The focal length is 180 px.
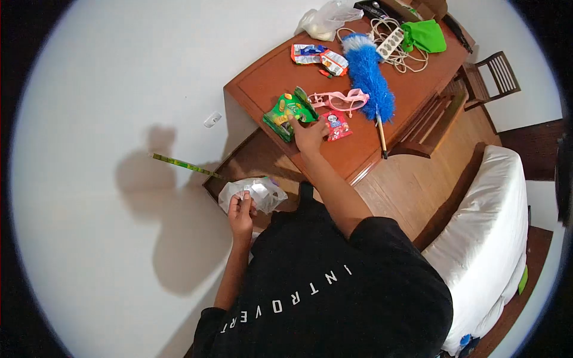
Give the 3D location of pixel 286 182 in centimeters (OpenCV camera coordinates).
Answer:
(-3.1, 1.6, 134.8)

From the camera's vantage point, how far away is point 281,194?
1.763ft

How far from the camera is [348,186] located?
380 millimetres

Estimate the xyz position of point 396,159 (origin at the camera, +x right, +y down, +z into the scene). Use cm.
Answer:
(87.8, -16.8, 133.5)

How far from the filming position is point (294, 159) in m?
0.587

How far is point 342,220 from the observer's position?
37.2 centimetres

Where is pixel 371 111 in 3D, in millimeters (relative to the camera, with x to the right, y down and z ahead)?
(280, -237, 554)

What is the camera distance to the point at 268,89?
586 millimetres

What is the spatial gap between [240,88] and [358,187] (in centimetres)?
109.6

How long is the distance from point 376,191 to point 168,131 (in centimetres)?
141.4

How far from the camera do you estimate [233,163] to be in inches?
51.37

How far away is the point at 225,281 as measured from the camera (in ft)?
1.202

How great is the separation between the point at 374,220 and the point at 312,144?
24.0cm

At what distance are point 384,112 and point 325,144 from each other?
24.4 cm

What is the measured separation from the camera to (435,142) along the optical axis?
1.591 ft

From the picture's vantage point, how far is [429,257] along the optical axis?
1.005m
